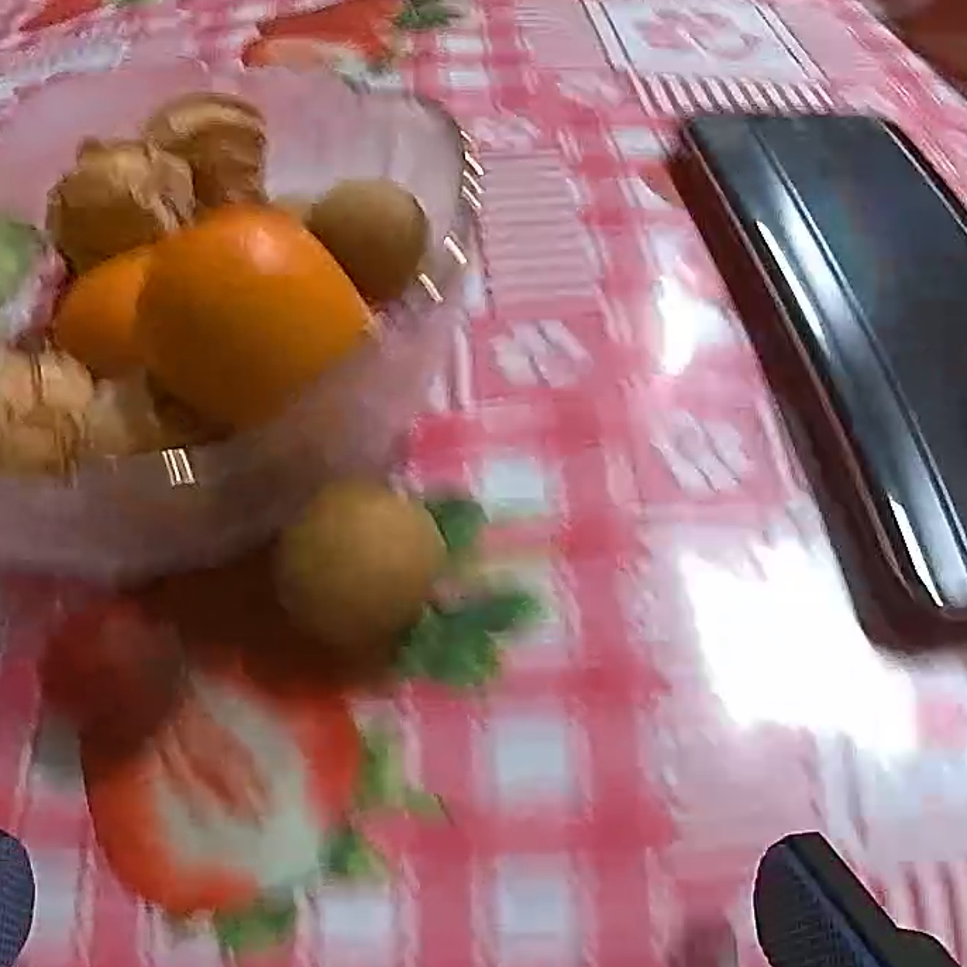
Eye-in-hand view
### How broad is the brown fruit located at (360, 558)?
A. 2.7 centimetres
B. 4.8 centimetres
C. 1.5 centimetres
A

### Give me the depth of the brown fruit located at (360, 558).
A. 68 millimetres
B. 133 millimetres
B

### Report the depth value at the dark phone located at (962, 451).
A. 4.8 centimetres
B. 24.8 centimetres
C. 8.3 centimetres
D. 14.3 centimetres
D

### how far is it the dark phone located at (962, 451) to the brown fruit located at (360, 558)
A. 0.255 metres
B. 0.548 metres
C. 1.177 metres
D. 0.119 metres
D

